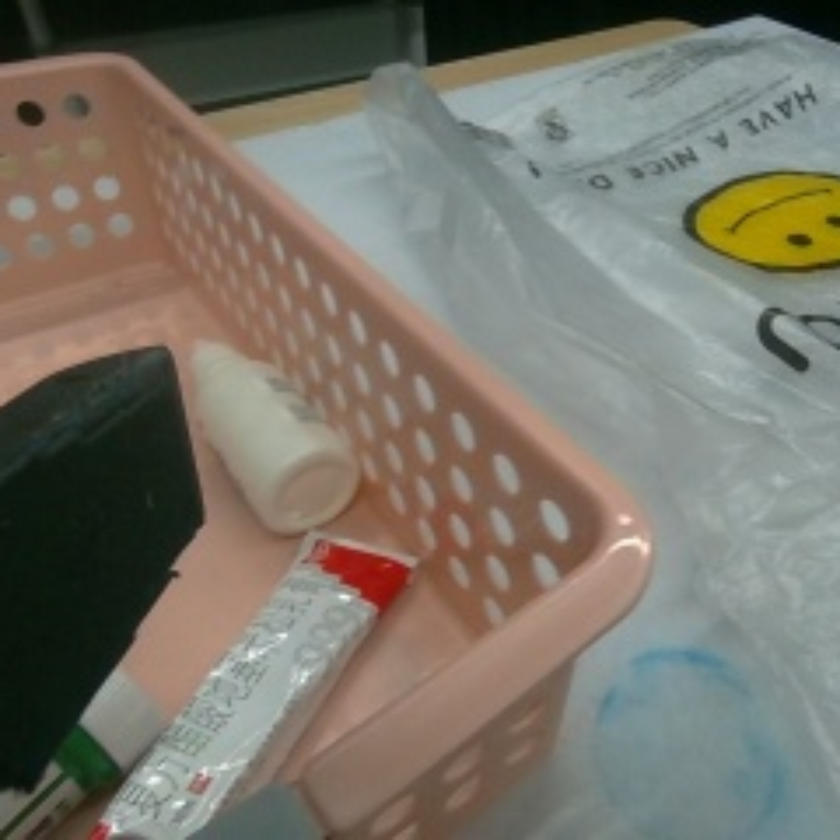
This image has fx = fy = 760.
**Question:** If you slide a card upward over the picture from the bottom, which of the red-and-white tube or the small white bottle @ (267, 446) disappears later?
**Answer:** The small white bottle

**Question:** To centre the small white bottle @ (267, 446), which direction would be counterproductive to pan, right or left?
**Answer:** Right

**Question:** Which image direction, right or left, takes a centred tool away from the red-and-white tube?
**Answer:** Right

